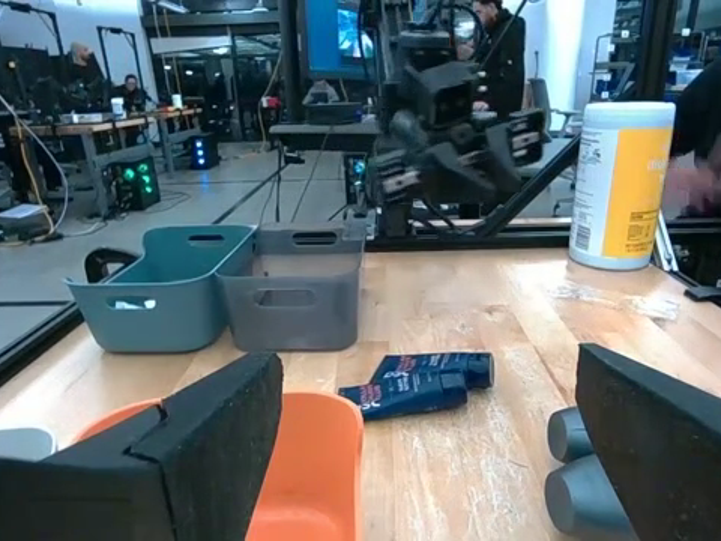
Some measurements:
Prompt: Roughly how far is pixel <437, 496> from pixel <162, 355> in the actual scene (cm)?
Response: 31.7 centimetres

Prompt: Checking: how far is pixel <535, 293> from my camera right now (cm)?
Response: 58.6 centimetres

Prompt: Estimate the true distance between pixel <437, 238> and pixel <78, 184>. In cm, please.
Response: 482.1 centimetres

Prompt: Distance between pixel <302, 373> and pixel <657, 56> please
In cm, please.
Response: 62.6 centimetres

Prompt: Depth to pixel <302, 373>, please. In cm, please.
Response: 44.9 centimetres

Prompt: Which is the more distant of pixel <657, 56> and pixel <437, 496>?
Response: pixel <657, 56>

